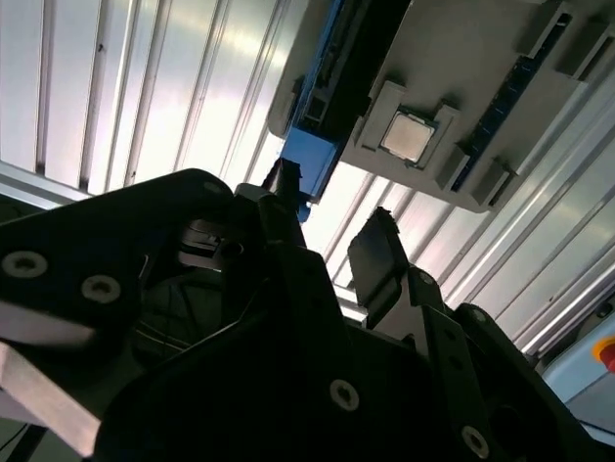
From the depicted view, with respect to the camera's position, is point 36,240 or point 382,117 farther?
point 382,117

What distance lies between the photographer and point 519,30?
27.1 centimetres

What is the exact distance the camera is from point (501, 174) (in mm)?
306

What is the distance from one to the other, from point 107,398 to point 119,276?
0.02 meters

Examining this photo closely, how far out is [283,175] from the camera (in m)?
0.14

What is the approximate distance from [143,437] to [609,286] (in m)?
0.47

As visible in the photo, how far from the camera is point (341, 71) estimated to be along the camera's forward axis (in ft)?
0.50

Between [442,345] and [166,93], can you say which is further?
[166,93]

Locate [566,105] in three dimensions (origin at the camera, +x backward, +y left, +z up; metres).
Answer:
(-0.303, -0.204, 0.099)

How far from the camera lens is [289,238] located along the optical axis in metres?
0.10

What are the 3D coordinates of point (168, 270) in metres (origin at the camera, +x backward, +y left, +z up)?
(-0.094, 0.034, -0.010)

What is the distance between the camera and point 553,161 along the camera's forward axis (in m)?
0.33

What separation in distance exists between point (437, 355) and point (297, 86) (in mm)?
257

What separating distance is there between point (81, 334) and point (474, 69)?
30.6 centimetres

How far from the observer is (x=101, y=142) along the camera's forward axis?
338 mm

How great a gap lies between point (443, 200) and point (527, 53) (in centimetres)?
12.8

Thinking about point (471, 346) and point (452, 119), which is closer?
point (471, 346)

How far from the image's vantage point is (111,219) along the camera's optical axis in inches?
3.17

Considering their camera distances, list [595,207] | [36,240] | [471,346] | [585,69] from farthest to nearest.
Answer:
1. [595,207]
2. [585,69]
3. [471,346]
4. [36,240]

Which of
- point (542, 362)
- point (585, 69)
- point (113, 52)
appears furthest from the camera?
point (542, 362)

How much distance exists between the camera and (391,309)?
0.12 m

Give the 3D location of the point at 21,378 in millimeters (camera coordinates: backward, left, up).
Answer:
(-62, 47, -24)

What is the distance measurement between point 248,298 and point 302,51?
24.2 cm
